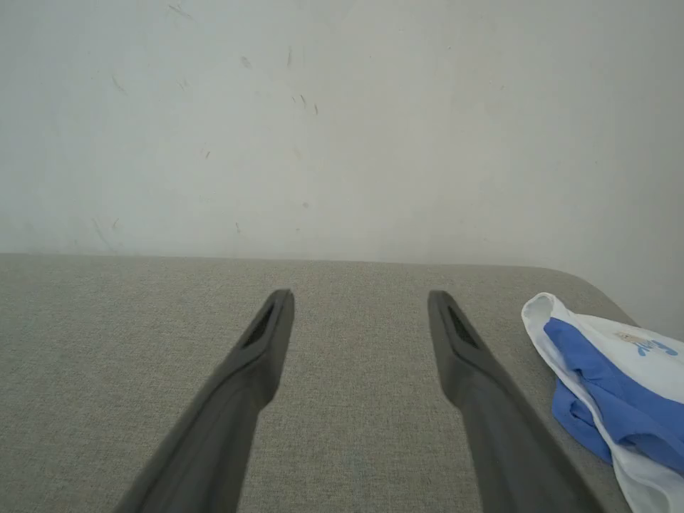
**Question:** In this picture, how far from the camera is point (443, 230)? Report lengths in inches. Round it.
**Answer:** ~23 inches.

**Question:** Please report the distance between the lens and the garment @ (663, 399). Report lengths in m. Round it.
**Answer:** ~0.23 meters.

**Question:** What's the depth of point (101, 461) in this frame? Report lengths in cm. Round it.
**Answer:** ~23 centimeters.

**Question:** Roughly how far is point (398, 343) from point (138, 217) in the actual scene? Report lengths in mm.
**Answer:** ~532 millimeters.

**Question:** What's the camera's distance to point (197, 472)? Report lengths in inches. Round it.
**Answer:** ~2 inches.

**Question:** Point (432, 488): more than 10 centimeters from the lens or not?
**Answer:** Yes.

